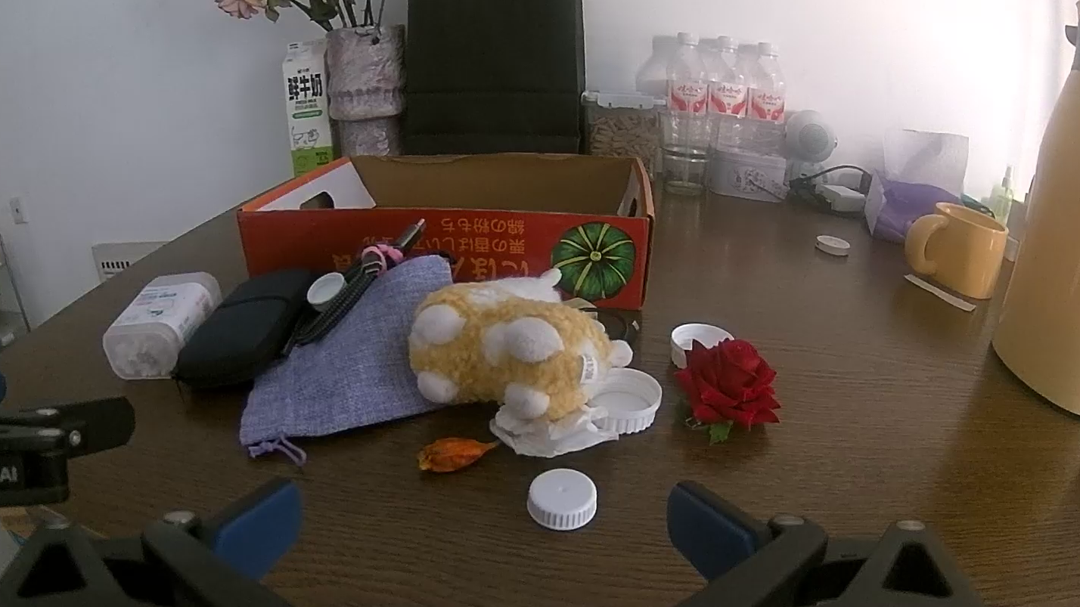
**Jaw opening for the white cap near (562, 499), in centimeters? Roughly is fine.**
Around 3 cm, I'd say.

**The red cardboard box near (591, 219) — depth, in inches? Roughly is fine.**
Roughly 15 in from the viewpoint.

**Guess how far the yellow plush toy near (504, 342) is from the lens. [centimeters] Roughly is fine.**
About 26 cm from the camera.

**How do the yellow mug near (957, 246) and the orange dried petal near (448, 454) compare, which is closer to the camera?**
The orange dried petal is nearer the lens.

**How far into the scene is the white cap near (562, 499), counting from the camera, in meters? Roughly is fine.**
Estimated at 0.23 m.

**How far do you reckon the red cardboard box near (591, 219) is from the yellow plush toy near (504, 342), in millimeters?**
approx 161 mm

